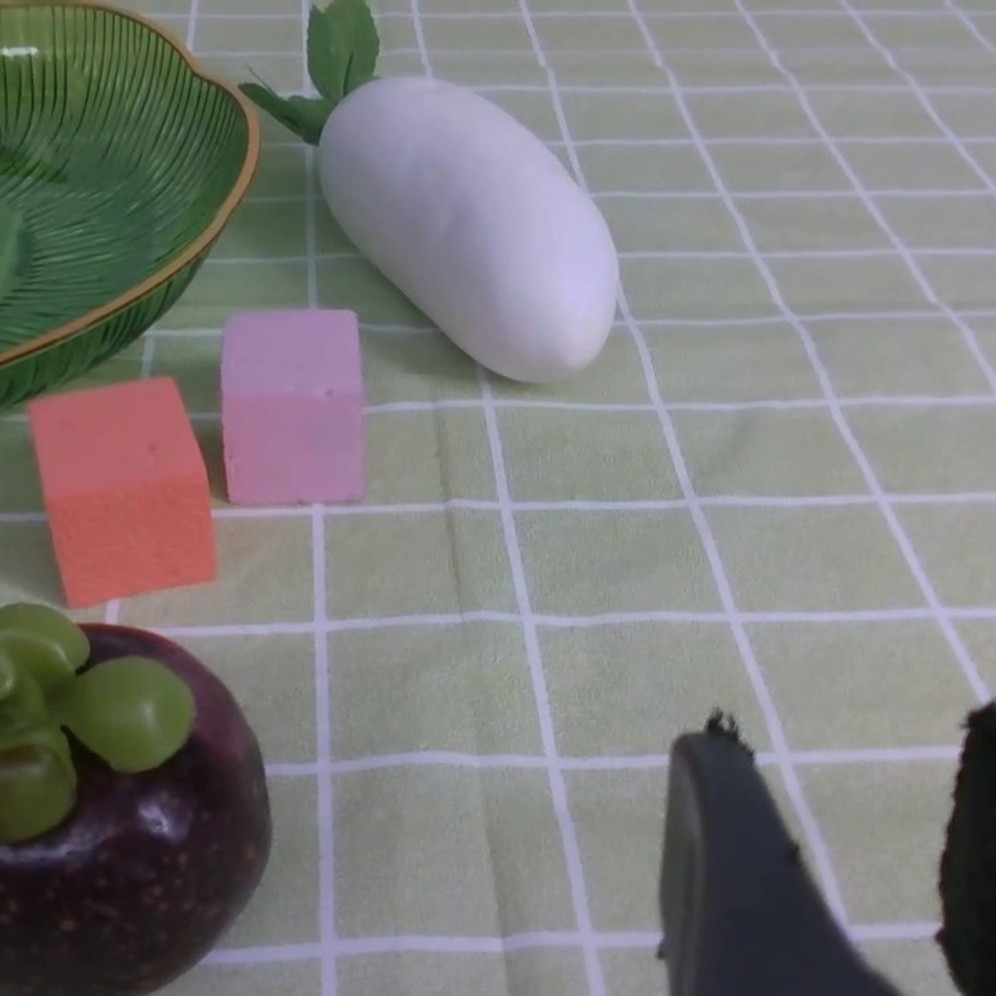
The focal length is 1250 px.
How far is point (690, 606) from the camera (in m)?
0.291
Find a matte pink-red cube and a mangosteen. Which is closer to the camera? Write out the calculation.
Matte pink-red cube: at (289, 354), depth ≈ 30.0 cm
Mangosteen: at (75, 825), depth ≈ 19.0 cm
Depths: 19.0 < 30.0
Closer: mangosteen
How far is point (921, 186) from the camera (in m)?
0.432
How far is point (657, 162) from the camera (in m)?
0.444
